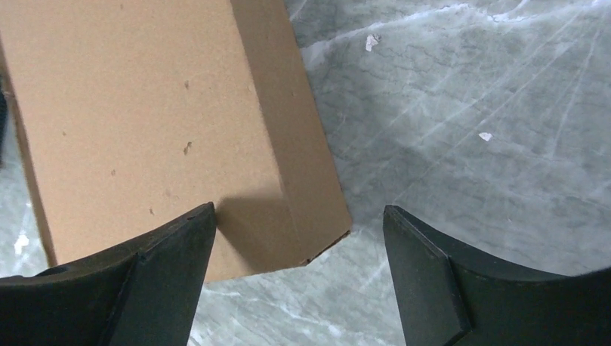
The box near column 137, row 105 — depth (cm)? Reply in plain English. The camera is separated from the box near column 137, row 105 by 17.0 cm.
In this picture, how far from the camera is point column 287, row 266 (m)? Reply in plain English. From the viewpoint of this photo, point column 287, row 266 is 0.138 m away.
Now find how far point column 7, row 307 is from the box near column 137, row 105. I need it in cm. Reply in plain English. A straight line from the box near column 137, row 105 to point column 7, row 307 would be 14.0 cm long.
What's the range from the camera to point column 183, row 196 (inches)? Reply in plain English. The depth of point column 183, row 196 is 6.3 in.
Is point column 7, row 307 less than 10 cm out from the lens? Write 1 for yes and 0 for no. 1
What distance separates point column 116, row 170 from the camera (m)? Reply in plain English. From the lens, point column 116, row 170 is about 0.182 m away.
